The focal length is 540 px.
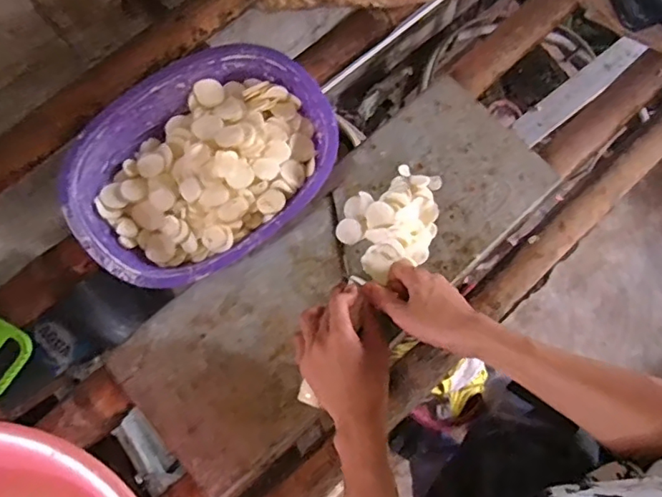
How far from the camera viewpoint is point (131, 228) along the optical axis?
0.661 metres

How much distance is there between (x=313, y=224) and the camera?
0.653m

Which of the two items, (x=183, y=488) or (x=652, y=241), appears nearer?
(x=183, y=488)

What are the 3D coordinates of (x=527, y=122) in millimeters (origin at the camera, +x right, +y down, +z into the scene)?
(405, -259, 1077)

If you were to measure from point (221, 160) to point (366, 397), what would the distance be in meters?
0.305

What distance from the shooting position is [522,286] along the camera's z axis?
2.079 ft

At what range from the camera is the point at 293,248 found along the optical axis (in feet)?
2.131

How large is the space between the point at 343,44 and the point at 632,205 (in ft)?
4.412

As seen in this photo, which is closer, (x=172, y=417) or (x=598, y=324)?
(x=172, y=417)

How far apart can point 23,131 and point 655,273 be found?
61.18 inches

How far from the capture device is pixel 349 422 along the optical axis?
20.53 inches

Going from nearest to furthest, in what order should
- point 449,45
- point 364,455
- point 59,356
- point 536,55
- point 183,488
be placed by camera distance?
point 364,455 < point 183,488 < point 59,356 < point 449,45 < point 536,55

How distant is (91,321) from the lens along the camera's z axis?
45.09 inches

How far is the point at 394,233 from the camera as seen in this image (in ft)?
2.019

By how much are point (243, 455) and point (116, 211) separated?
1.016ft

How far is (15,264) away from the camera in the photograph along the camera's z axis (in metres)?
1.071

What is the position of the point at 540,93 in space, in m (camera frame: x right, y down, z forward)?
(0.700, -0.517, 1.732)

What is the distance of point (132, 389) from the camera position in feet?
2.021

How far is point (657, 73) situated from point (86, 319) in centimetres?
109.2

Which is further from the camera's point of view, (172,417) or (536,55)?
(536,55)

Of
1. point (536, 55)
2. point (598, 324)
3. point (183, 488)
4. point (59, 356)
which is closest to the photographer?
point (183, 488)

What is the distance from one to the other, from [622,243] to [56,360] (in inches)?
61.84

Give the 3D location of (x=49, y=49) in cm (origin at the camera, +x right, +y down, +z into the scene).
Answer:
(-39.1, -28.0, 79.1)
